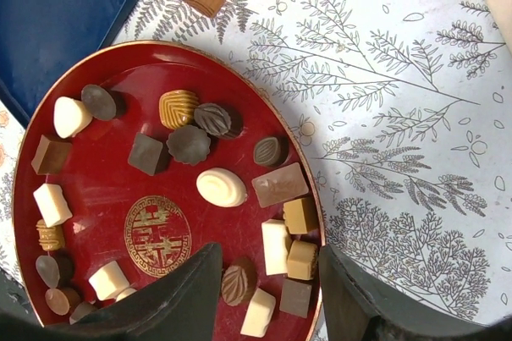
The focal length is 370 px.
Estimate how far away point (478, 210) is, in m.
0.218
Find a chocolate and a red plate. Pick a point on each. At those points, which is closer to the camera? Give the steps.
Chocolate: pixel (279, 186), depth ≈ 24.4 cm
Red plate: pixel (145, 68), depth ≈ 29.2 cm
Depths: 24.4 < 29.2
Closer: chocolate
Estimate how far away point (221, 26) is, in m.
0.268
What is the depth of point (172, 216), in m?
0.299
